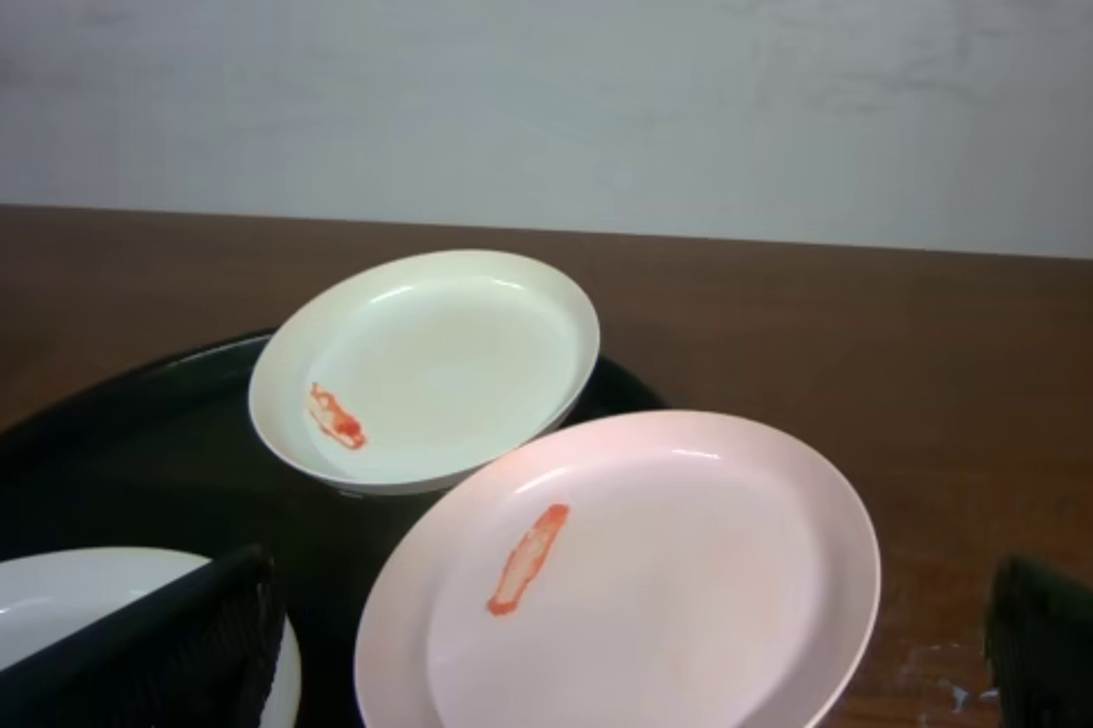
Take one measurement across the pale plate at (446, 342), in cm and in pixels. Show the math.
Real size ≈ 18.2 cm
Edge pixels: (274, 452), (573, 283)
Size in the image = √((573 - 274)² + (452 - 283)²) = 343 px
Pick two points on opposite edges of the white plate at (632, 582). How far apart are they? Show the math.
Real size ≈ 18.8 cm
Edge pixels: (383, 569), (879, 569)
Size in the image = 879 - 383 = 496 px
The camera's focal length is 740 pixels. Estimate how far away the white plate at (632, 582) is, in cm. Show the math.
Distance from the camera = focal length · real size / size in the image = 740 · 18.8 / 496 = 28.0 cm
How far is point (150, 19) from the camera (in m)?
0.600
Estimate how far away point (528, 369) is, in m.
0.410
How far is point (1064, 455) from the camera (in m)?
0.376
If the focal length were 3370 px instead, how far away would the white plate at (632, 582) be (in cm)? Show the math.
Distance from the camera = focal length · real size / size in the image = 3370 · 18.8 / 496 = 127.7 cm
